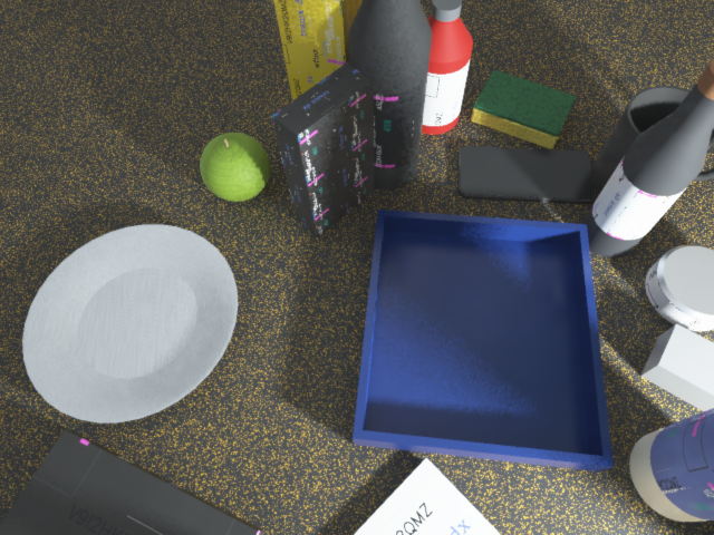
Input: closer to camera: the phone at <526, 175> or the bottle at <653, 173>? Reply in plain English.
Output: The nearer one is the bottle.
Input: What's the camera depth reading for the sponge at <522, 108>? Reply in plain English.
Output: 63.6 centimeters.
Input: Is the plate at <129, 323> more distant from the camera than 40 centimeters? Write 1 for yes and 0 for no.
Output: 1
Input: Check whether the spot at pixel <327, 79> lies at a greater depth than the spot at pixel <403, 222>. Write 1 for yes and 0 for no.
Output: 0
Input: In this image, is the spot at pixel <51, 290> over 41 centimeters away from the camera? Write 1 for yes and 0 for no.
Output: 1
